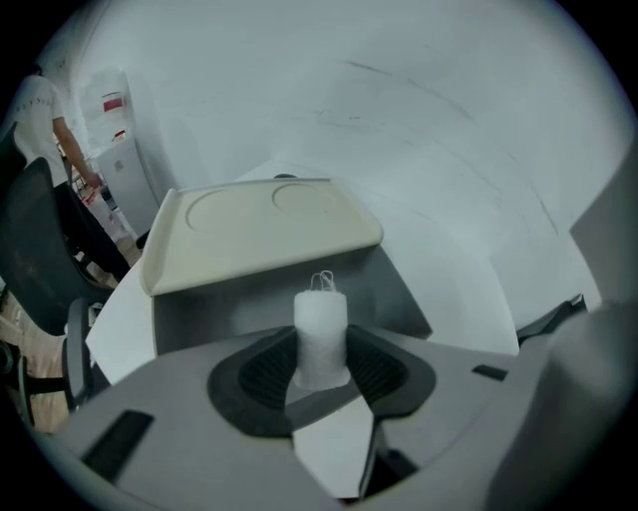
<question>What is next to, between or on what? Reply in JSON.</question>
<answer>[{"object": "white cylinder", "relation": "between", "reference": "black gripper fingers"}, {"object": "cream tray", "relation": "behind", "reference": "white cylinder"}, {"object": "person", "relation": "next to", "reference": "black office chair"}]</answer>
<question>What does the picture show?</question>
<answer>A wide-angle view from a gripper holding a white cylinder with thin loops on top, with a cream tray on a white table and a person off to the left.</answer>
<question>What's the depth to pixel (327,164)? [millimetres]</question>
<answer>394mm</answer>
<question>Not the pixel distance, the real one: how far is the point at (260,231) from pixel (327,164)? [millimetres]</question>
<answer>360mm</answer>
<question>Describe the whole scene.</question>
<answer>A gripper with black ridged fingers holds a white cylindrical object with thin loops on top, above a white table. Behind it is a cream tray with two round outlines, next to a dark grey surface. A person in a white top and dark trousers stands at the left near a black office chair, and the wall is white with dark scuff marks.</answer>
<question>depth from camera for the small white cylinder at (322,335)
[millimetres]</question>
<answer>101mm</answer>
